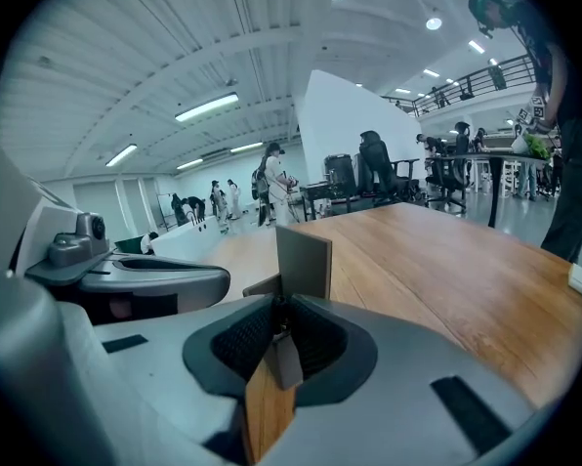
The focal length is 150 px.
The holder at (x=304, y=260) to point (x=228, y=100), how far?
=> About 2.84 m.
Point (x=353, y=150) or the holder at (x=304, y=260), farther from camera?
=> Point (x=353, y=150).
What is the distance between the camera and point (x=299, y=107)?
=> About 2.41 m.
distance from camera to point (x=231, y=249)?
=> About 0.55 m.
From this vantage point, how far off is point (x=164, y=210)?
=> About 4.51 m.
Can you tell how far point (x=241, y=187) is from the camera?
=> About 4.67 m.
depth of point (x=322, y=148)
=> About 2.86 m.
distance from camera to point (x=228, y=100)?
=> About 1.71 m.
